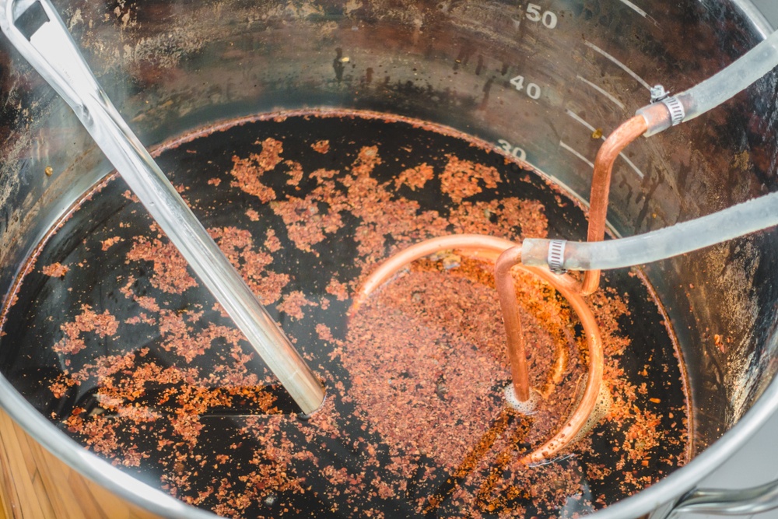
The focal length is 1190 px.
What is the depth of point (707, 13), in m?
0.648
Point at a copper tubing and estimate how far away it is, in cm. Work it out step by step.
Position in the image: (555, 281)
Opposite edges: (431, 239), (597, 398)
Apparent size = √((597 − 431)² + (398 − 239)²) = 230 px
Actual size ≈ 14.0 cm
Distance from the camera = focal length × actual size ÷ apparent size = 1190 × 14.0 ÷ 230 = 72.4 cm
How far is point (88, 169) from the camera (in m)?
0.784
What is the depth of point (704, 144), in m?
0.689
